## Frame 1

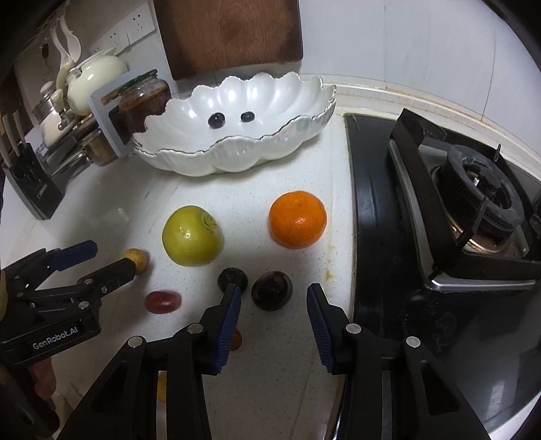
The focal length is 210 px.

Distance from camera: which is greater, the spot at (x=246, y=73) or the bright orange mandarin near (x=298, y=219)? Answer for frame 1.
The spot at (x=246, y=73).
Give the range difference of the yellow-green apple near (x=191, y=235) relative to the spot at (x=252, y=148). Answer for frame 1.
Approx. -2.8 cm.
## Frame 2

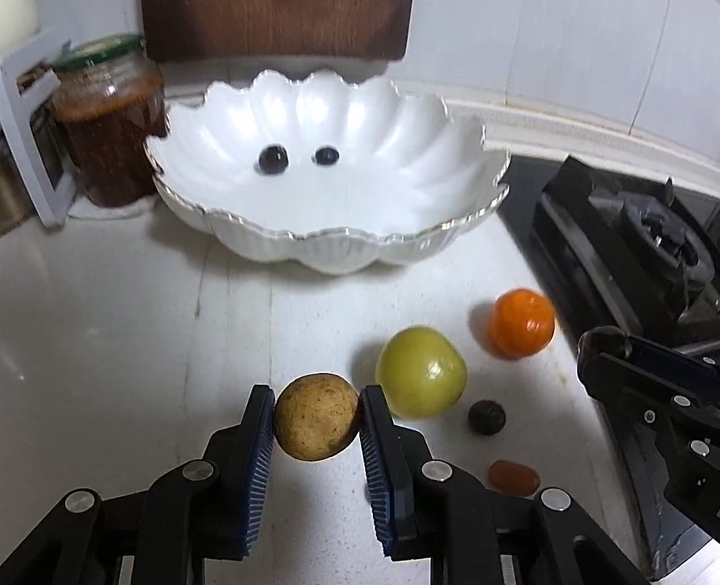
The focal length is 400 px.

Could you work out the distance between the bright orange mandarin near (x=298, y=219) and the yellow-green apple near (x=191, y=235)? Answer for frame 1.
Approx. 7.6 cm.
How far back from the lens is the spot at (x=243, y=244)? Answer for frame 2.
Approx. 21.7 cm.
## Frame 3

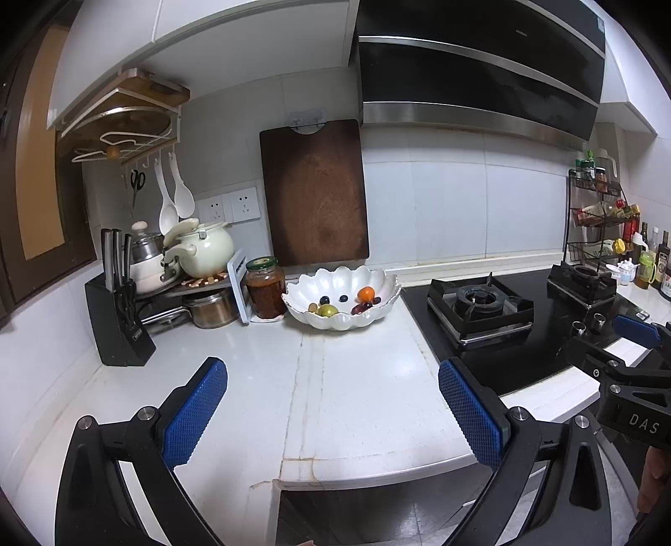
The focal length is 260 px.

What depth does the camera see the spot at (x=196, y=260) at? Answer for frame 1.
Approx. 14.8 cm.
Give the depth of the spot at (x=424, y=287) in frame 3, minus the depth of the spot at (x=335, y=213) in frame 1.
52.2 cm.
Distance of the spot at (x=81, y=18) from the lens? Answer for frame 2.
Approx. 27.0 cm.
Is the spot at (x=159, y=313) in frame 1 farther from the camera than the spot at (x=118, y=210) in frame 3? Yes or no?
No.
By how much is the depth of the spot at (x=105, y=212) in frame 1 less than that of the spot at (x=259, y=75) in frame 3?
26.6 cm.
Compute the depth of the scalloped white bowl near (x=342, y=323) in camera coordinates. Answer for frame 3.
Approx. 51.1 cm.
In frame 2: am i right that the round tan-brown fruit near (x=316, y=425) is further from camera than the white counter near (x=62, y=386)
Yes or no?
No.
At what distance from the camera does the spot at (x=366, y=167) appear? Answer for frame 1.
Approx. 21.3 cm.
